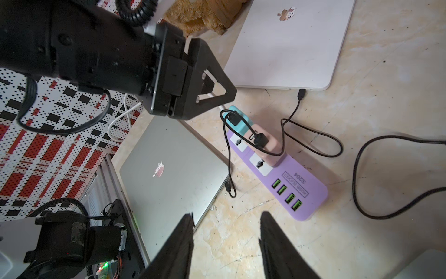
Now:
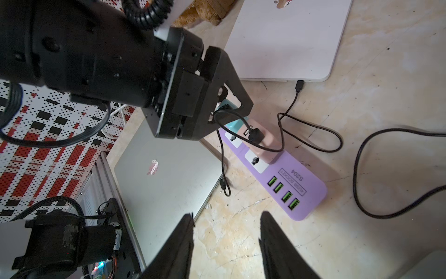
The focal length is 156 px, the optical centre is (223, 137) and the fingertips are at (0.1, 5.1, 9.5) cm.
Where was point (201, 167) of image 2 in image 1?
[207, 170]
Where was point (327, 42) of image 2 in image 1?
[327, 53]
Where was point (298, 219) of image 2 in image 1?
[300, 220]
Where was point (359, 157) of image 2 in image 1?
[357, 162]
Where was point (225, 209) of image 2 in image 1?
[229, 210]
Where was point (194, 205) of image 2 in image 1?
[199, 206]
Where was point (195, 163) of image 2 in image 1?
[201, 166]
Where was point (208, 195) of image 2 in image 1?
[213, 197]
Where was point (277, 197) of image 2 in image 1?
[281, 198]
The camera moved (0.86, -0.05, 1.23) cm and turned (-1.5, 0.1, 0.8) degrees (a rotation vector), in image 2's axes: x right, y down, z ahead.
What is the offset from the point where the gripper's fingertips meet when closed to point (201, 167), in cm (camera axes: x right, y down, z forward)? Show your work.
In image 1: (207, 170)
Lens distortion: small
Corrected for the turn = (207, 170) rotated by (1.5, -0.1, -0.8) degrees = (207, 166)
Parallax in x = 207 - 201 = 6 px, too small to triangulate
Depth ~ 27.2 cm
Right of the camera ~ -3.8 cm
Down from the camera ~ 5.0 cm
From the fingertips = (right, down, depth) - fingertips = (-3.8, 5.0, 27.2) - (0.1, 5.1, 9.5) = (-3.9, -0.1, 17.7) cm
Between the fingers? no
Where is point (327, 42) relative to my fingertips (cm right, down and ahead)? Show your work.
In image 1: (327, 53)
Lens distortion: small
Corrected for the turn = (327, 53) rotated by (1.5, -0.1, -0.8) degrees = (327, 46)
Parallax in y = 46 - 42 = 4 px, too small to triangulate
Depth ~ 22.0 cm
Right of the camera ~ 14.6 cm
Down from the camera ~ -12.4 cm
From the fingertips = (right, down, depth) - fingertips = (14.6, -12.4, 22.0) - (0.1, 5.1, 9.5) = (14.5, -17.5, 12.5) cm
Between the fingers? no
